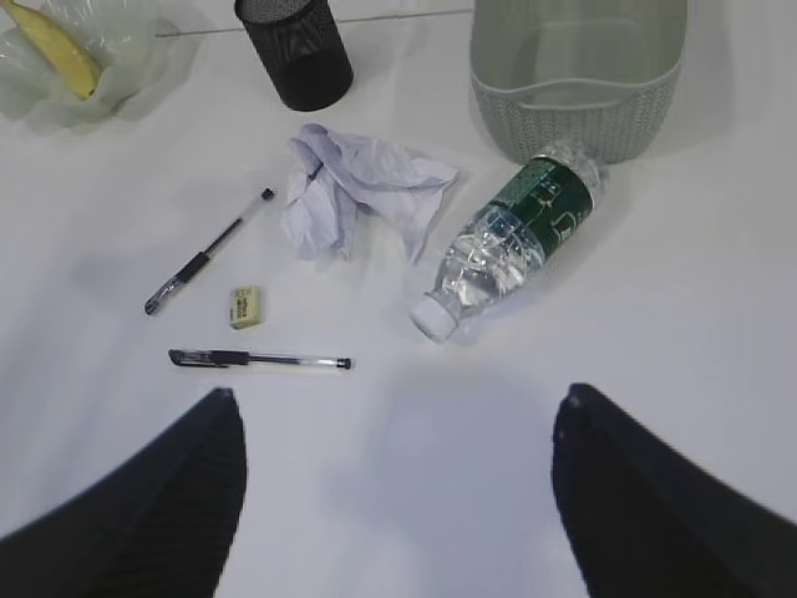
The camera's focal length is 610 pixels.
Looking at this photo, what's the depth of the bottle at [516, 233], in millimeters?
Roughly 417 mm.
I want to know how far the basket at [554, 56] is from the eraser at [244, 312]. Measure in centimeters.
Roughly 36.2 cm.
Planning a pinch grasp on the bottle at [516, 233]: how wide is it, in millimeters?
Roughly 58 mm.
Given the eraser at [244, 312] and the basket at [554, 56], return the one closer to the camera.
The eraser.
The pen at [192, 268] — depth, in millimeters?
Roughly 531 mm.
